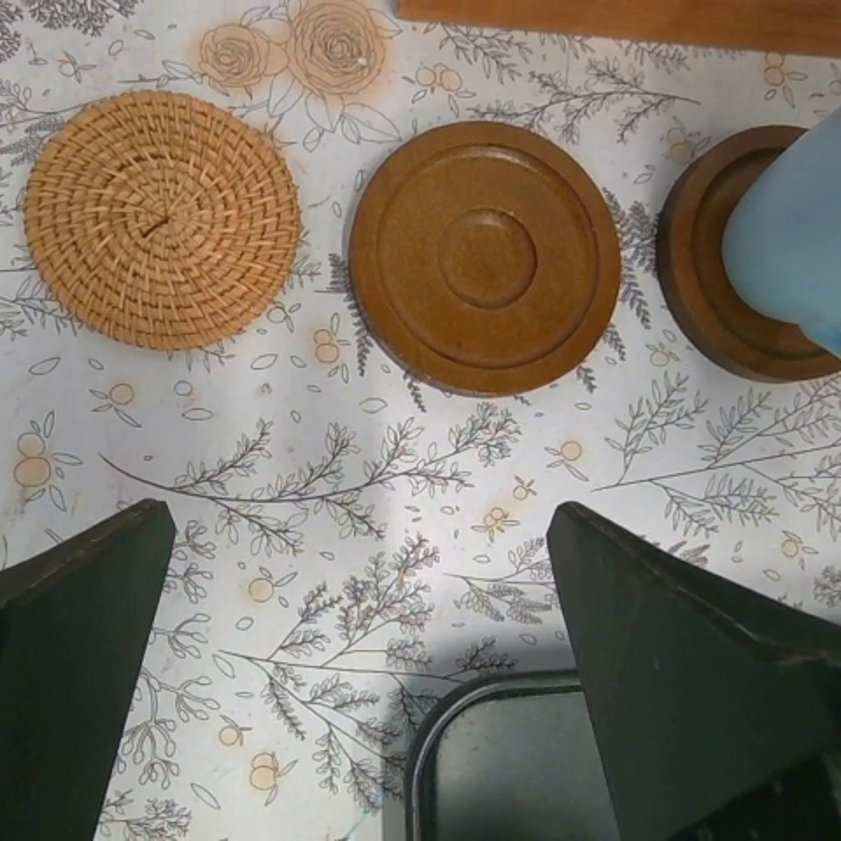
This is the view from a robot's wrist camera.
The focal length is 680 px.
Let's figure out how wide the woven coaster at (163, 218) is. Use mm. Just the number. 99
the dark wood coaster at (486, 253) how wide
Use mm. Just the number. 108
